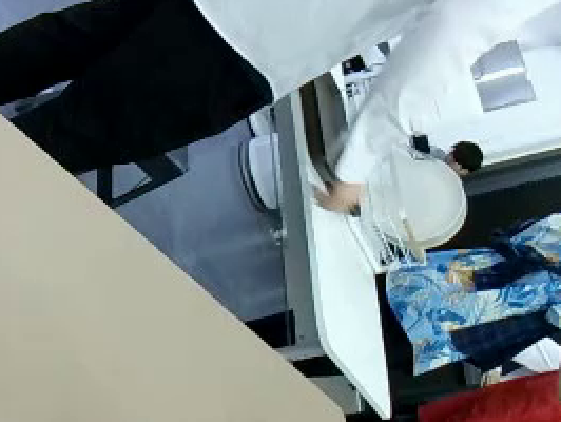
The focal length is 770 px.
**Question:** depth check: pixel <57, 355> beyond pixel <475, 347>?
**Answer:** no

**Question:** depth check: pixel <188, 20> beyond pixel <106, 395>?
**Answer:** yes

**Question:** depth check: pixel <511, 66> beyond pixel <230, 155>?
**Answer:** yes

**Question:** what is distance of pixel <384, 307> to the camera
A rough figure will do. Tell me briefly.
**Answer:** Estimated at 2.2 m.

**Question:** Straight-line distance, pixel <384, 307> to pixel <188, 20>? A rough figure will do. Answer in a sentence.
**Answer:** The distance is about 1.3 m.

